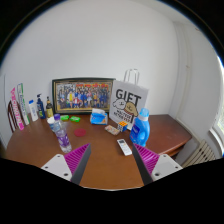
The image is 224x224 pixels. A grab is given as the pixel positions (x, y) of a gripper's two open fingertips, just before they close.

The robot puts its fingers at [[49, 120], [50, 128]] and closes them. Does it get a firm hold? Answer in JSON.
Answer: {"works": false, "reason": "misses"}

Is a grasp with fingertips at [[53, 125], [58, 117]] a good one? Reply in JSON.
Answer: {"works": true}

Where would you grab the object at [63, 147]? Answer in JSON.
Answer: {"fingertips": [[51, 122], [63, 120]]}

